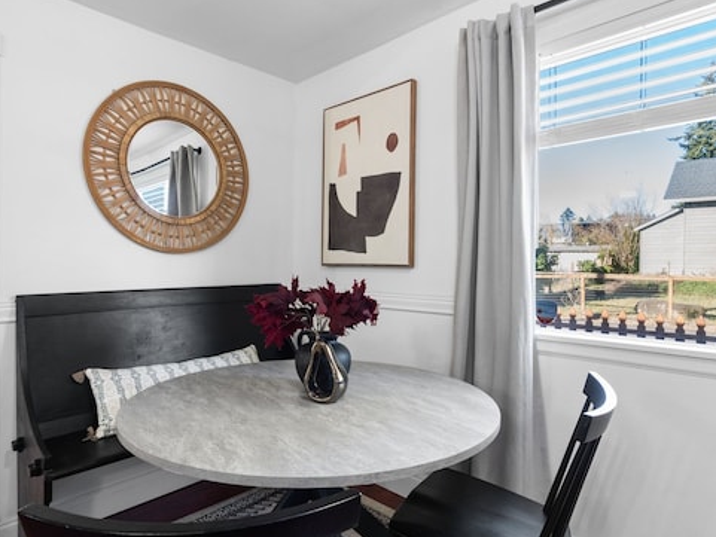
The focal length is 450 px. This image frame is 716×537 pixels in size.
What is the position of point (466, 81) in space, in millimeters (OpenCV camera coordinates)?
(503, -879, 2127)

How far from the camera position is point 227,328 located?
104 inches

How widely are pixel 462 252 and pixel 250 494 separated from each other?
5.63ft

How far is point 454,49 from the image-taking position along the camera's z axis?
226 cm

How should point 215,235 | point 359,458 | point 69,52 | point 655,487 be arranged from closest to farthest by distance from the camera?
point 359,458, point 655,487, point 69,52, point 215,235

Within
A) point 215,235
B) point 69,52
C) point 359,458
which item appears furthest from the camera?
point 215,235

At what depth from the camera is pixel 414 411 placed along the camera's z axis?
4.70ft

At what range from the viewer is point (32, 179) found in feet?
6.42

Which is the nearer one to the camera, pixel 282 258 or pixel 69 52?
pixel 69 52

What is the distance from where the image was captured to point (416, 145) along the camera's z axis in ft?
8.02

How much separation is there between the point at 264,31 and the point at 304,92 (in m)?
0.68

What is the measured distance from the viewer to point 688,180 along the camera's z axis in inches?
69.3

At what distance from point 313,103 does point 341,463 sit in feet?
8.34

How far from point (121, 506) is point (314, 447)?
5.73 ft

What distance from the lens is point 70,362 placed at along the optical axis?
6.59 ft

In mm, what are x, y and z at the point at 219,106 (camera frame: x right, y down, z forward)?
(-864, -1008, 2710)

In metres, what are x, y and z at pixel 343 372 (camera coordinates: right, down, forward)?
(-0.05, 0.35, 1.51)

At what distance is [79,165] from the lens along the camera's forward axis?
211 cm

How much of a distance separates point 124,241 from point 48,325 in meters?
0.55

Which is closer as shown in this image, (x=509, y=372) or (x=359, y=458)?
(x=359, y=458)

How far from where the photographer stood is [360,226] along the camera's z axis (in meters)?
2.70

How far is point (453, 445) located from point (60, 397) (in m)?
1.79

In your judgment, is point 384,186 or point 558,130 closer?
point 558,130
